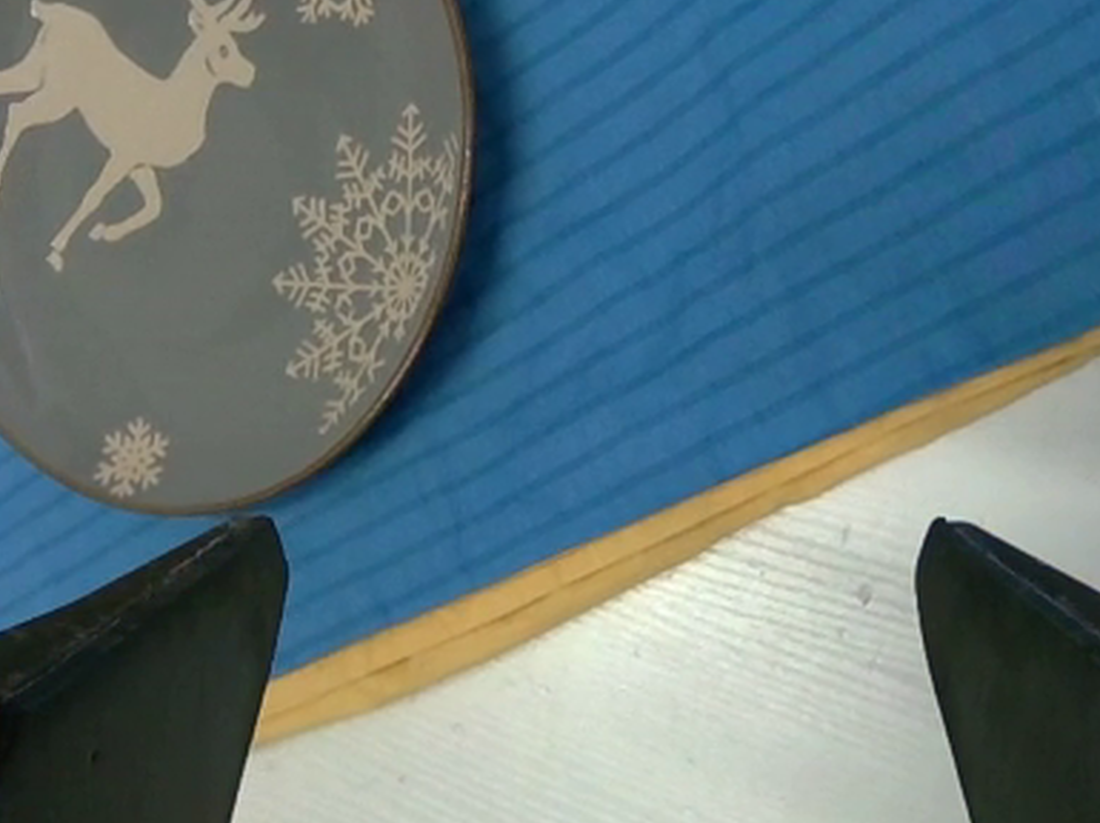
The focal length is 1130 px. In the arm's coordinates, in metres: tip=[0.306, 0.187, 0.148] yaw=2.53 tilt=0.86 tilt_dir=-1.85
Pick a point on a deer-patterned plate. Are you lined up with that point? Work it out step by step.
Deer-patterned plate: at (187, 104)
Where the gripper would land if lowered vertically: (804, 438)
Offset right in the image ~ -0.188 m
Offset up in the image ~ 0.098 m
Image right, in the arm's axes = (cos(yaw), sin(yaw)) = (cos(2.53), sin(2.53)) = (-0.819, 0.574)
Image up, in the arm's axes = (-sin(yaw), cos(yaw)) = (-0.574, -0.819)
Move = offset right * image right + offset up * image up = -0.188 * (-0.819, 0.574) + 0.098 * (-0.574, -0.819) = (0.098, -0.188) m
Goal = tip + move = (0.306, 0.187) + (0.098, -0.188) = (0.404, -0.001) m
Distance to move = sqrt(0.098**2 + (-0.188)**2) = 0.212 m
Lined up (within 0.02 m)? 0.212 >= 0.02, so no
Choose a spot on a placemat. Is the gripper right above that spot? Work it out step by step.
Placemat: at (841, 161)
Where the gripper would land if lowered vertically: (804, 438)
Offset right in the image ~ 0.008 m
Offset up in the image ~ 0.068 m
Image right, in the arm's axes = (cos(yaw), sin(yaw)) = (cos(2.53), sin(2.53)) = (-0.819, 0.574)
Image up, in the arm's axes = (-sin(yaw), cos(yaw)) = (-0.574, -0.819)
Move = offset right * image right + offset up * image up = 0.008 * (-0.819, 0.574) + 0.068 * (-0.574, -0.819) = (-0.046, -0.051) m
Goal = tip + move = (0.306, 0.187) + (-0.046, -0.051) = (0.260, 0.136) m
Distance to move = sqrt((-0.046)**2 + (-0.051)**2) = 0.069 m
Lined up (within 0.02 m)? 0.069 >= 0.02, so no
